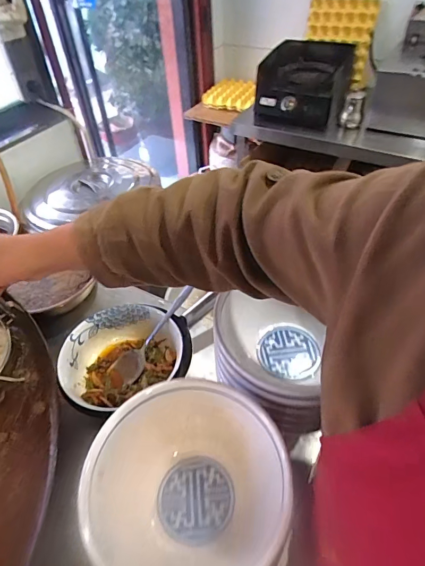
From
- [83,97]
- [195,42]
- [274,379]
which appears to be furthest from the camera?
[83,97]

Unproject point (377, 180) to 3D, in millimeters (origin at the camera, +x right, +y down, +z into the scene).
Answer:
(116, -72, 269)

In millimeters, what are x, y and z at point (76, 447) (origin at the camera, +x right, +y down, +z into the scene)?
(-190, 230, 533)

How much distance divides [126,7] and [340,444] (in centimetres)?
252.7

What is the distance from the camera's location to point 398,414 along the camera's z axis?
0.738 feet

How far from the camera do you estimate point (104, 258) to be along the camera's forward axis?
15.86 inches

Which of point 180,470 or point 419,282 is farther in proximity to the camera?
point 180,470

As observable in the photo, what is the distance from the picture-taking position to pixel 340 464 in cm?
27.9

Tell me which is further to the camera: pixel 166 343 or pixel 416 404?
pixel 166 343

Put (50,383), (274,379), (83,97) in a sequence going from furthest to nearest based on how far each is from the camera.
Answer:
(83,97) → (50,383) → (274,379)

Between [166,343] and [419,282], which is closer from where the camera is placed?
[419,282]

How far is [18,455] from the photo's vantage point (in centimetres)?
52.5

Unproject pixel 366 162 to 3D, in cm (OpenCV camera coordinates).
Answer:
(62.1, -48.6, 153.7)

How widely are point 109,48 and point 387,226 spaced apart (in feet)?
8.037

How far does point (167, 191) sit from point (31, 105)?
1.168 metres

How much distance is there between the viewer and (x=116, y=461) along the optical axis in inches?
16.42

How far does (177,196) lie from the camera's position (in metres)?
0.393

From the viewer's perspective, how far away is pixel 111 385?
2.080 feet

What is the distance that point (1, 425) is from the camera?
0.556 metres

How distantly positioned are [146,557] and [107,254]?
0.300 meters

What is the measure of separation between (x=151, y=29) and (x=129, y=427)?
94.85 inches

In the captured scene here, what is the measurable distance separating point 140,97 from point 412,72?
4.816 feet

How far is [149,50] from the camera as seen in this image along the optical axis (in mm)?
2244
